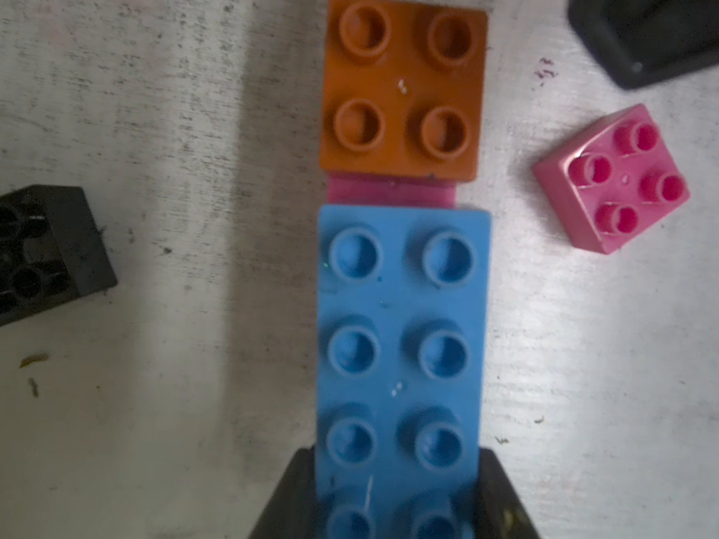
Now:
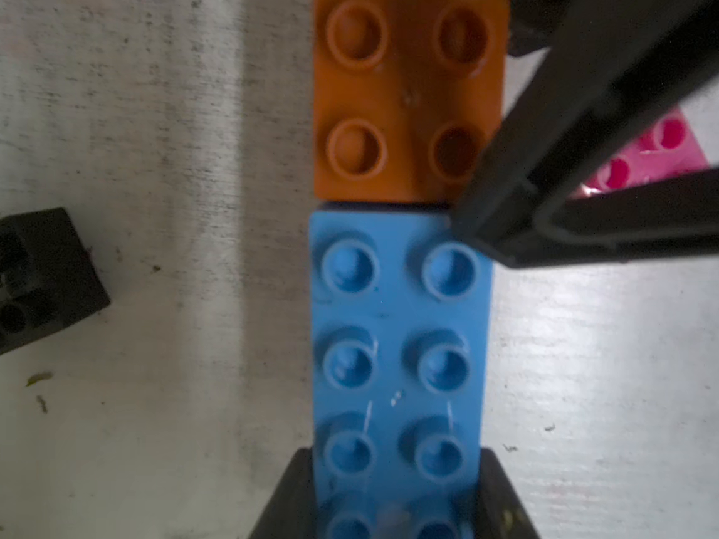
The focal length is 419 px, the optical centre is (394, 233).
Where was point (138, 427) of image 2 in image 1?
[133, 413]
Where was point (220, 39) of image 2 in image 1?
[248, 41]
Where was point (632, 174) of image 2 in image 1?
[613, 172]
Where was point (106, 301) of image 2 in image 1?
[113, 281]
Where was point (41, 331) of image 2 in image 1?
[52, 300]
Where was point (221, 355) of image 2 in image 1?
[224, 339]
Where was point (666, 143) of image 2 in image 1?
[641, 146]
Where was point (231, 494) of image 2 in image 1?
[223, 488]
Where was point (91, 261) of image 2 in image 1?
[103, 240]
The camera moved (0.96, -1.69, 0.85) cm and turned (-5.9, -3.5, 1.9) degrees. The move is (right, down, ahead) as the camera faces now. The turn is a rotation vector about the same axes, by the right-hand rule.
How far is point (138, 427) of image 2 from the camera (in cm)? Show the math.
In image 1: (133, 413)
Lens distortion: small, but non-square pixels can throw off triangulation
Estimated depth ≈ 14.0 cm
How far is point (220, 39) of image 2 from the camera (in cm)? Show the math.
In image 1: (248, 41)
Lens distortion: small, but non-square pixels can throw off triangulation
Estimated depth ≈ 11.9 cm
